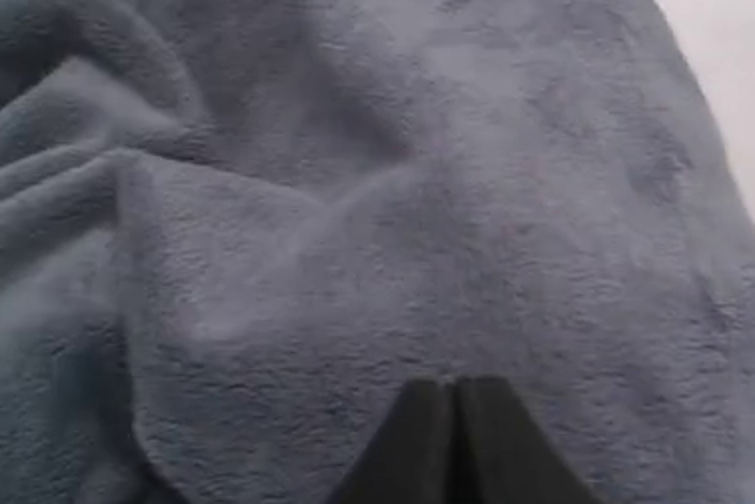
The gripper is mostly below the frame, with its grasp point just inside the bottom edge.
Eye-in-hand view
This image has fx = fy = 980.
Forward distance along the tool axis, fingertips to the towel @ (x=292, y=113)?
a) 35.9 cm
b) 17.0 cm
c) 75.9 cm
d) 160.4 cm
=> b) 17.0 cm
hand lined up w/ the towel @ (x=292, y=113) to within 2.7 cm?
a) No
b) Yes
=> a) No
